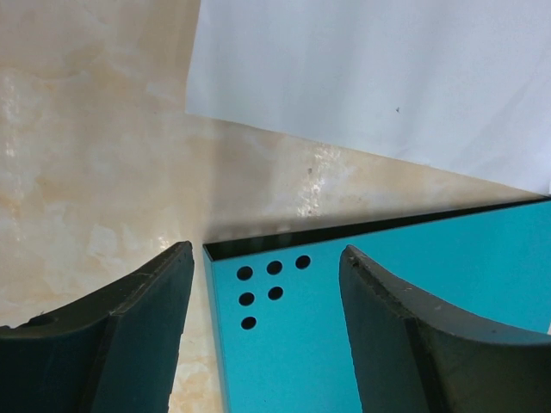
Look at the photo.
Q1. Which has more distance from the camera: the spot at x=281, y=58 or the spot at x=156, y=263?
A1. The spot at x=281, y=58

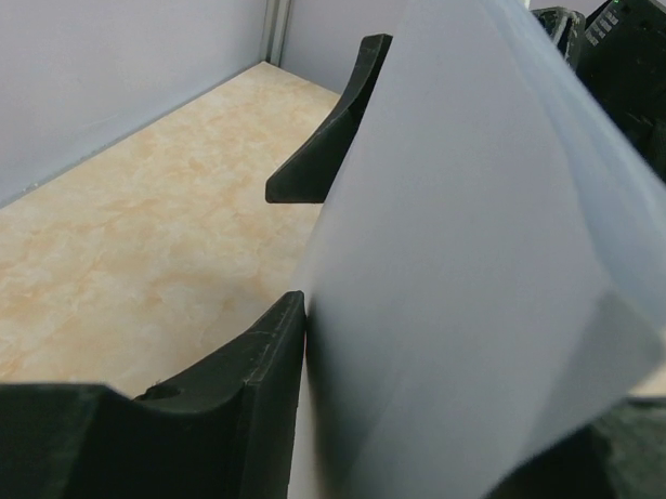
Q2. Which has more distance from the camera: the spot at x=250, y=428 or the spot at x=33, y=315?
A2. The spot at x=33, y=315

